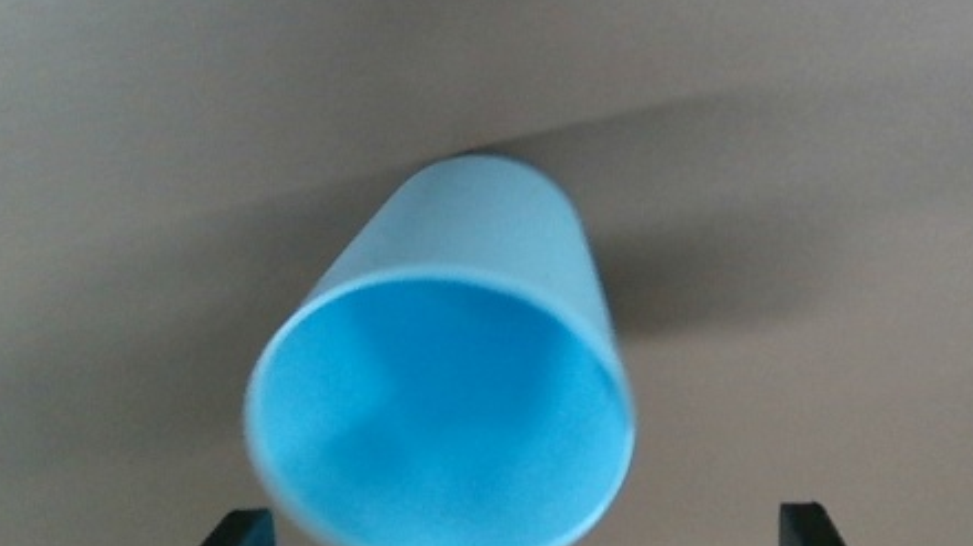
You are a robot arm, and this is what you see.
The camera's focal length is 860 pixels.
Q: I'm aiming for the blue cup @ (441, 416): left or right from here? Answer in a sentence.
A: With respect to the fingers, the blue cup @ (441, 416) is located on the left.
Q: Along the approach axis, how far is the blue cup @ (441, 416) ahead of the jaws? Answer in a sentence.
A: The fingertips would draw even with the blue cup @ (441, 416) after a forward move of 0.050 m.
